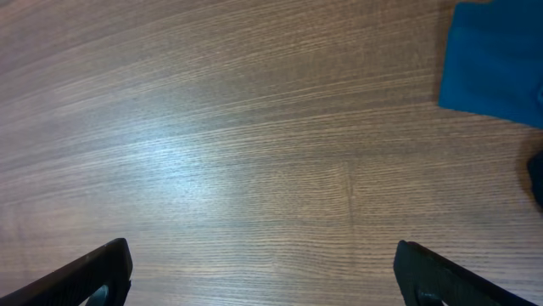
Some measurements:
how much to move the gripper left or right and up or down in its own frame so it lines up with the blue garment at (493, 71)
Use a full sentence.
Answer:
In the tool frame, pointing the fingers straight at the blue garment at (493, 71) calls for a shift of 6.6in right and 1.6in up.
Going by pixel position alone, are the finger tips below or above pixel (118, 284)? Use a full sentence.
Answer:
In the 2D image, the finger tips are above pixel (118, 284).
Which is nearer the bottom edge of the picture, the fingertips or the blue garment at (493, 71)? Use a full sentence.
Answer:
The fingertips are closer to the bottom edge than the blue garment at (493, 71).
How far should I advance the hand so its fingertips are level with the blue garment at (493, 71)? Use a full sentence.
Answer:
Along where the gripper points, the separation between its tips and the blue garment at (493, 71) is 5.5in.
